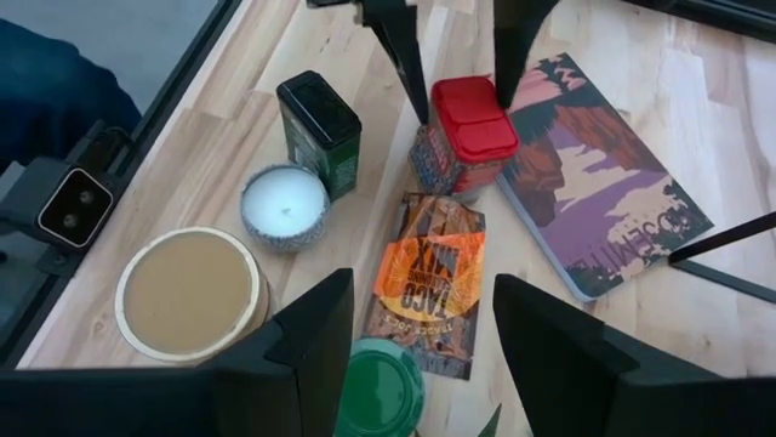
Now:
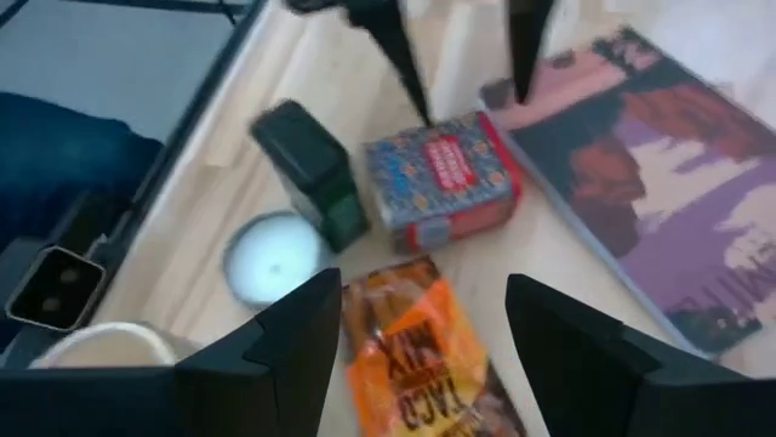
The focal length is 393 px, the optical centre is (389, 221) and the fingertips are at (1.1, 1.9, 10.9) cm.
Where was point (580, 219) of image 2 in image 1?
[517, 197]
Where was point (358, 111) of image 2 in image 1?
[347, 85]
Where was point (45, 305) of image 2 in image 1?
[66, 220]
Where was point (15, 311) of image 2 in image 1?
[43, 222]
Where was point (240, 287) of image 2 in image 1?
[254, 222]
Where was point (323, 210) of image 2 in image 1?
[331, 166]
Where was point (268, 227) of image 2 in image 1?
[280, 176]
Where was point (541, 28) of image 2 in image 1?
[530, 43]
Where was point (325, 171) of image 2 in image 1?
[340, 134]
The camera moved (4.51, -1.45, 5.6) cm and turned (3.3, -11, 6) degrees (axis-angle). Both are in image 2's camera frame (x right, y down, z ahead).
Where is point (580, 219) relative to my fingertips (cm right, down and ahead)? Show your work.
Same point in image 1: (517, 197)
Lens distortion: small
Without the rotation = (517, 197) rotated by (-3.3, 11, -6) degrees = (604, 200)
Parallax in x = 604 - 580 = 24 px
Pixels from centre = 604 - 389 = 215 px
Depth = (focal length · move right - pixels from centre · move ahead) / parallax = (393 · 4.51 - 215 · 5.6) / 24 = (1772.43 - 1204) / 24 = 568.43 / 24 = 23.7 cm
Right of the camera = (x - centre x) · depth / focal length = (580 - 389) · 23.7 / 393 = 11.5 cm
Down from the camera = (y - centre y) · depth / focal length = (219 - 221) · 23.7 / 393 = -0.1 cm
Offset = (right, down, depth) - fingertips = (11.5, -0.1, 23.7) - (1.1, 1.9, 10.9) = (10.4, -2.0, 12.8) cm
Would the fingertips close on that exact spot? no
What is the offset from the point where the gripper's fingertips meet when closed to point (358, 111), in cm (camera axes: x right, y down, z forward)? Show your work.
Same point in image 1: (347, 85)
Lens distortion: small
Without the rotation = (347, 85) rotated by (-3.3, 11, -6) degrees = (410, 112)
Parallax in x = 410 - 358 = 52 px
Pixels from centre = 410 - 389 = 21 px
Depth = (focal length · move right - pixels from centre · move ahead) / parallax = (393 · 4.51 - 21 · 5.6) / 52 = (1772.43 - 117.6) / 52 = 1654.83 / 52 = 31.8 cm
Right of the camera = (x - centre x) · depth / focal length = (358 - 389) · 31.8 / 393 = -2.5 cm
Down from the camera = (y - centre y) · depth / focal length = (111 - 221) · 31.8 / 393 = -8.9 cm
Offset = (right, down, depth) - fingertips = (-2.5, -8.9, 31.8) - (1.1, 1.9, 10.9) = (-3.6, -10.8, 20.9) cm
Would the fingertips close on that exact spot? no
